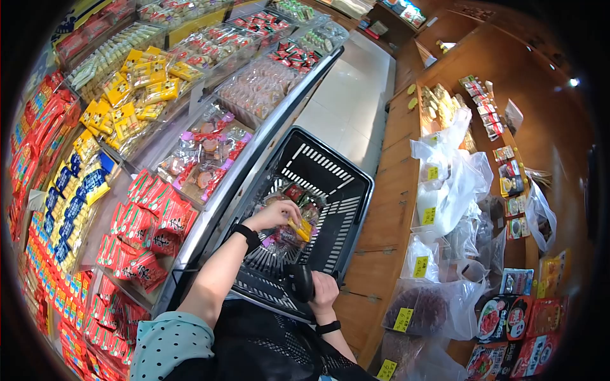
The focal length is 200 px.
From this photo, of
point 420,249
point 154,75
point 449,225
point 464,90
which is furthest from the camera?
point 464,90

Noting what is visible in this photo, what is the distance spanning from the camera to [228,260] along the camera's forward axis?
0.35 meters

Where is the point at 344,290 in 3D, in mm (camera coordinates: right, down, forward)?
(305, 690, 1278)

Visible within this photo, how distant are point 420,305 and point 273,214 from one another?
69.5cm

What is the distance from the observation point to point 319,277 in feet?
1.29

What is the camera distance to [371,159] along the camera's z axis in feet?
6.40

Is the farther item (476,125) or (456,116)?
(476,125)

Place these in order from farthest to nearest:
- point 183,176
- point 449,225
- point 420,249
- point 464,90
point 464,90, point 449,225, point 420,249, point 183,176

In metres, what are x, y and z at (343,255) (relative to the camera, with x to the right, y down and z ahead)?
(0.113, 0.169, 0.517)

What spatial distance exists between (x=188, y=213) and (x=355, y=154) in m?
1.80

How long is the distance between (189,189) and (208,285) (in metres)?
0.27

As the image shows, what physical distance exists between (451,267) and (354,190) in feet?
2.76

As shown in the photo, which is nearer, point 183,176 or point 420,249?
point 183,176

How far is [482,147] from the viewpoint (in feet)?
4.26

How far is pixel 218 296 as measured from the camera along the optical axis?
0.30 meters

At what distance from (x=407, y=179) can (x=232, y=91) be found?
3.977 ft

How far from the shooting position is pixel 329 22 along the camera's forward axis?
989mm

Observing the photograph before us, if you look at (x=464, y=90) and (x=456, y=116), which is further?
(x=464, y=90)

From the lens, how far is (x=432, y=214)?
844 mm

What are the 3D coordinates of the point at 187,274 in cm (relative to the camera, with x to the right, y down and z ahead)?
(-33.4, 23.1, 46.2)

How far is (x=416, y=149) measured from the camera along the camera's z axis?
40.83 inches

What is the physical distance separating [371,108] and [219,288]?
2665mm

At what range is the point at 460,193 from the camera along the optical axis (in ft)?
2.71
